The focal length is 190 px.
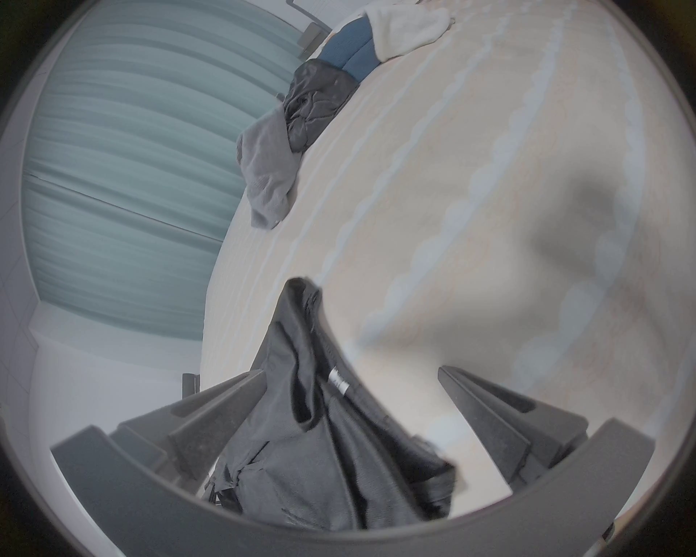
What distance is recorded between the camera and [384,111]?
0.559 ft

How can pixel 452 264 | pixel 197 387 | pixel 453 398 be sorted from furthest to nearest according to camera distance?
pixel 197 387, pixel 452 264, pixel 453 398

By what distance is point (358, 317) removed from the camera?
0.132 metres

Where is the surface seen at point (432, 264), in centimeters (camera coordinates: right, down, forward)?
(4.9, -0.8, 10.1)

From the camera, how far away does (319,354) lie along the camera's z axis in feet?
0.470

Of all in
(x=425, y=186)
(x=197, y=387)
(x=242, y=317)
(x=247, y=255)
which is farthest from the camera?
(x=197, y=387)

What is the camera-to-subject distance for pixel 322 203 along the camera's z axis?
210 millimetres

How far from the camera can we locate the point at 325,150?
25.2 cm

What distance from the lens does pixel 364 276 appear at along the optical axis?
0.450ft

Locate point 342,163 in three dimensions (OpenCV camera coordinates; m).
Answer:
(-0.006, -0.138, 0.203)

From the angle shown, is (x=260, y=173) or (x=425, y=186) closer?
(x=425, y=186)

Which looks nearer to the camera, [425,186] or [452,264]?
[452,264]

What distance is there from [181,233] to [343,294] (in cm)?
176.2

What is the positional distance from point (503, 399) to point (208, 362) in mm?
938

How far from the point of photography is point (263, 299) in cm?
27.3

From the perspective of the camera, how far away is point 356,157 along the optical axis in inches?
7.26

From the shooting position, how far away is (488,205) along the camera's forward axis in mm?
83

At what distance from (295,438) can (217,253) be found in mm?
1763

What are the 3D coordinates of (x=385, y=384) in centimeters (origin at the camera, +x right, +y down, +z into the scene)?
(2.3, 6.4, 10.4)

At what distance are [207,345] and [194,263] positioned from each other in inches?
42.80

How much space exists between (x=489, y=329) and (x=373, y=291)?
0.246 feet

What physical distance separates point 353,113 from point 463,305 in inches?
11.72

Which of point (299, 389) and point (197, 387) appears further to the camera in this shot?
point (197, 387)
